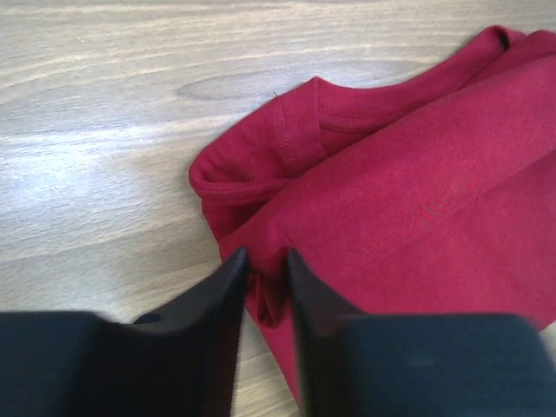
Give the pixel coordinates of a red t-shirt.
(408, 208)
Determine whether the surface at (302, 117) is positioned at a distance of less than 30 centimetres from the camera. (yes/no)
Yes
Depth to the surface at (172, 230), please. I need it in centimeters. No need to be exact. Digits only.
19
